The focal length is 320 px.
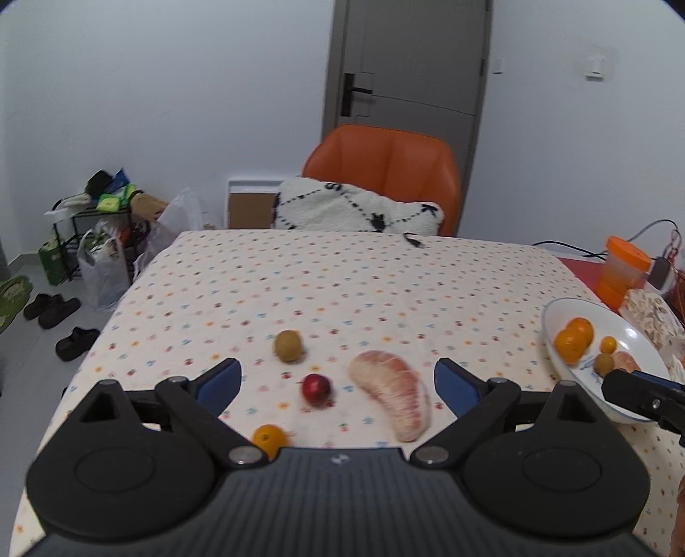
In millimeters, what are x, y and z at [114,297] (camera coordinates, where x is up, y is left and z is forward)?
(-60, 1172, 1353)

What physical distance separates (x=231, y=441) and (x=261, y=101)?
1660mm

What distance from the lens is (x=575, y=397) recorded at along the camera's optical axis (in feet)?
0.24

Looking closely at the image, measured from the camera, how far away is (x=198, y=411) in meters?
0.07

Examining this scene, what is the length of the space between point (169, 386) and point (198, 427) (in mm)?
27

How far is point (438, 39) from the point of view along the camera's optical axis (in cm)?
125.6

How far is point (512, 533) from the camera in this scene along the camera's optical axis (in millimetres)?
35

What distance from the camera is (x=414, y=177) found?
893 mm

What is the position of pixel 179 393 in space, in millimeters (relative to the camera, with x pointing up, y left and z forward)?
(-32, 48, 84)

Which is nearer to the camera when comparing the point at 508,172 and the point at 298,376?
the point at 298,376

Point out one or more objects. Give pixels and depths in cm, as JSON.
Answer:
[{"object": "brownish-green kiwi-like fruit", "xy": [289, 345], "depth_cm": 26.2}, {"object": "white cushion", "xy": [355, 210], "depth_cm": 83.7}, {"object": "small red fruit", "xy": [317, 388], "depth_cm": 22.4}, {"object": "small orange fruit", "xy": [269, 438], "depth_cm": 18.1}, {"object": "orange chair", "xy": [385, 172], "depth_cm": 92.9}, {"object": "pink pomelo segment", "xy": [394, 393], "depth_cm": 23.1}]

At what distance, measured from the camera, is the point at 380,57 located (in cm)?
130.1

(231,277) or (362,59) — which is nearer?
(231,277)

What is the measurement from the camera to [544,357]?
0.963 ft

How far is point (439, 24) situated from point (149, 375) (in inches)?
74.20

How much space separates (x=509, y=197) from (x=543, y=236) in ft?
1.03

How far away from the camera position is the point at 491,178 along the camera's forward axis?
4.831 ft

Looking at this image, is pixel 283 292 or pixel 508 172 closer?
pixel 283 292
